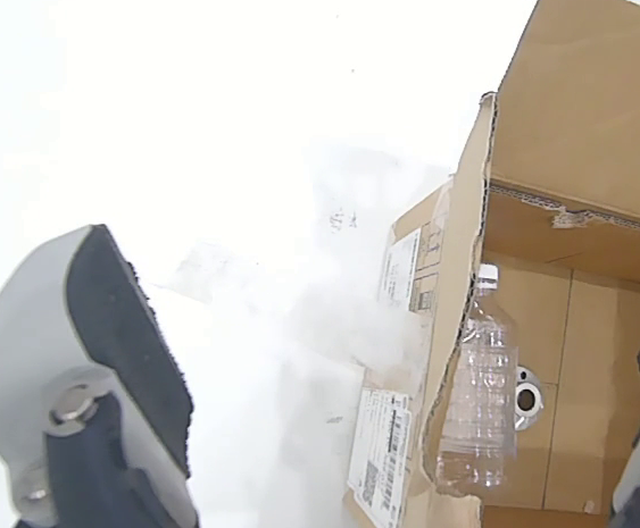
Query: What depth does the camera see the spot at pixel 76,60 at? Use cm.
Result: 45.6 centimeters.
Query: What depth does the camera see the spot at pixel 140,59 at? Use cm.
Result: 46.4 centimeters.
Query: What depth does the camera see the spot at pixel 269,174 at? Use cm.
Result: 46.9 centimeters.
